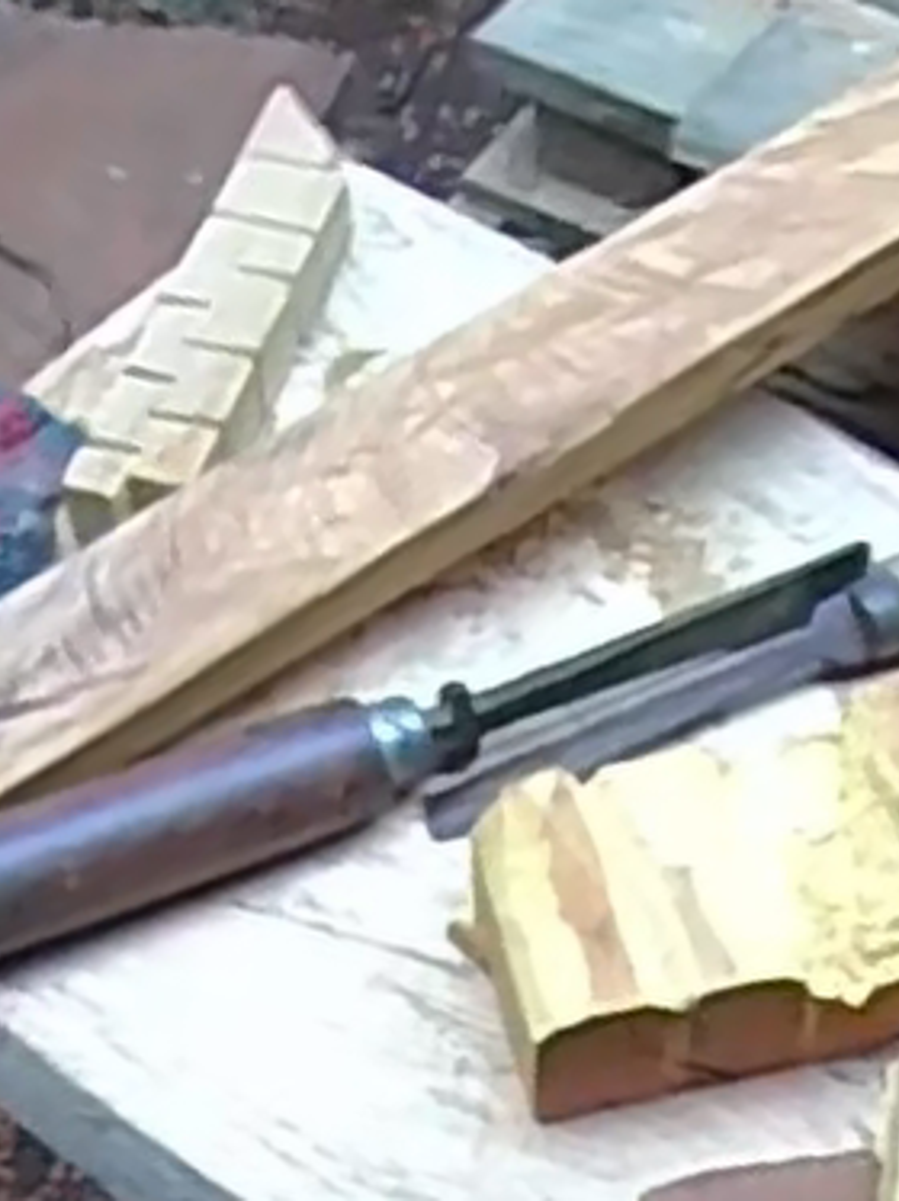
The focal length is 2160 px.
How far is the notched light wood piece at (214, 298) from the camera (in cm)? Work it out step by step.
Edges: (344, 174), (58, 519)
Real size ≈ 13.1 cm
Apparent size = √((344 − 58)² + (519 − 174)²) = 448 px
Depth = focal length × real size ÷ apparent size = 2160 × 13.1 ÷ 448 = 63.2 cm
